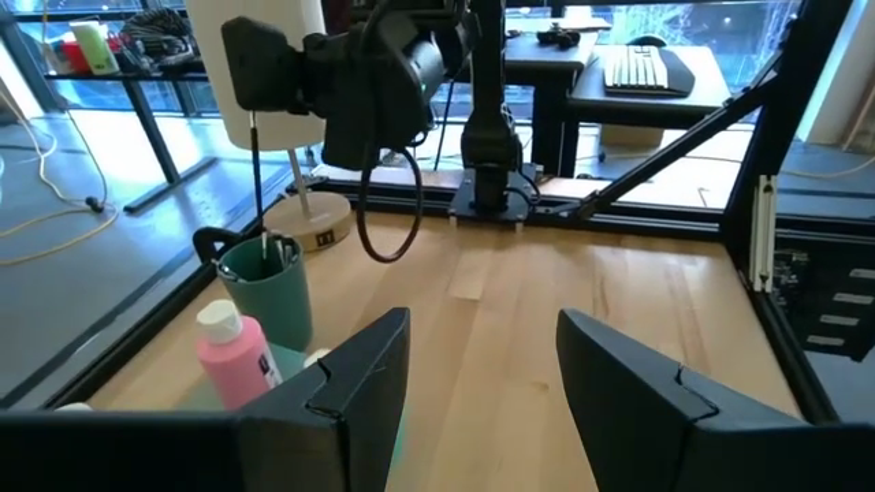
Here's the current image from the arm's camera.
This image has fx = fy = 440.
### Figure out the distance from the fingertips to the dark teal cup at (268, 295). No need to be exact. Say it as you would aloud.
Thirty-eight centimetres

